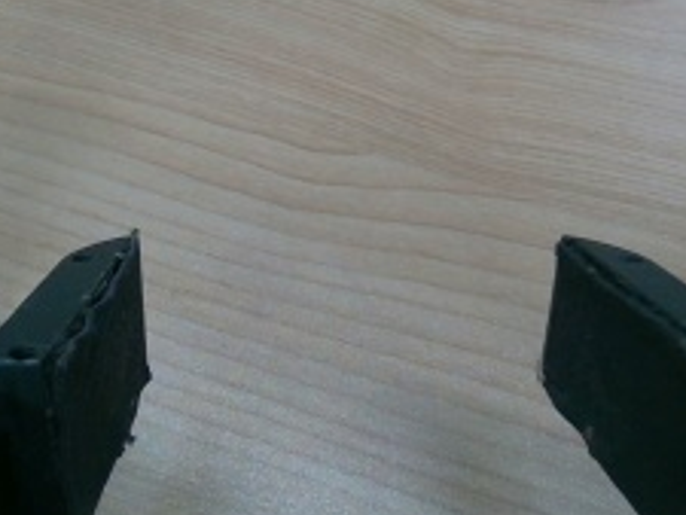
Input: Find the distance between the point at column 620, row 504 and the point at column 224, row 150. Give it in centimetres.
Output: About 11.4 cm
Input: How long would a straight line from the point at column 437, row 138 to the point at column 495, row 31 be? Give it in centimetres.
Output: About 4.7 cm
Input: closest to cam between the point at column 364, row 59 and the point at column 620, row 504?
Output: The point at column 620, row 504
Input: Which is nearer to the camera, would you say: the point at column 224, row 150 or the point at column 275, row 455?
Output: The point at column 275, row 455
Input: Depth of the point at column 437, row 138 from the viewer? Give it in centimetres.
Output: About 17.1 cm
